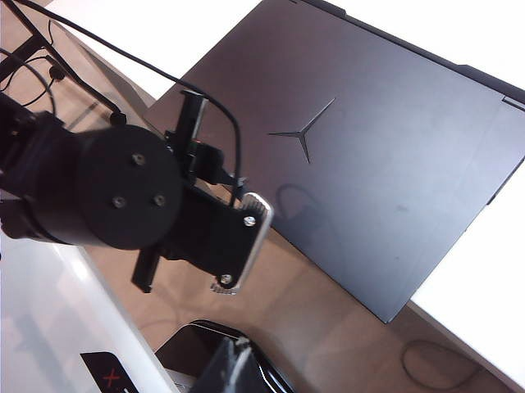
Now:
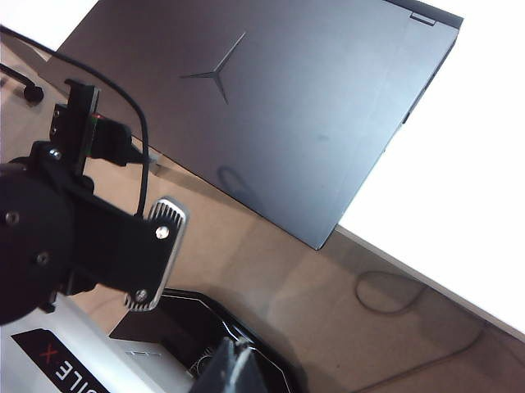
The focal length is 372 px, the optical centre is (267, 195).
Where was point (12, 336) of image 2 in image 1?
[81, 355]
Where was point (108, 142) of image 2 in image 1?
moved
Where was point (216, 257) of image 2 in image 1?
[260, 297]
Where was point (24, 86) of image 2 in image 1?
[111, 112]
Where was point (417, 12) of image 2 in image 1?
[510, 97]
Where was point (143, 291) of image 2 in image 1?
moved
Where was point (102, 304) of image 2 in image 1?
[145, 325]
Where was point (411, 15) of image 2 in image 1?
[503, 98]
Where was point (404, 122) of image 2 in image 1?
[488, 204]
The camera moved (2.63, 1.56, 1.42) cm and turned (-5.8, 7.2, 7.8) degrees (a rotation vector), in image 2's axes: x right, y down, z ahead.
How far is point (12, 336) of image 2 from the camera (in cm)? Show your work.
Match in image 1: (81, 355)
Lens distortion: small
Without the rotation = (81, 355) rotated by (5.8, -7.2, -7.8) degrees = (50, 349)
Shift in x = 50 - 12 = 38 px
Pixels from centre = 50 - 267 = -217 px
Depth = (focal length * move right - pixels from centre * move ahead) / shift = (372 * 2.63 - (-217) * 1.42) / 38 = (978.36 - (-308.14)) / 38 = 1286.5 / 38 = 33.9 cm
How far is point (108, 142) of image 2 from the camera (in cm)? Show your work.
Match in image 1: it moved, so can't triangulate
Depth by eye: about 25.1 cm
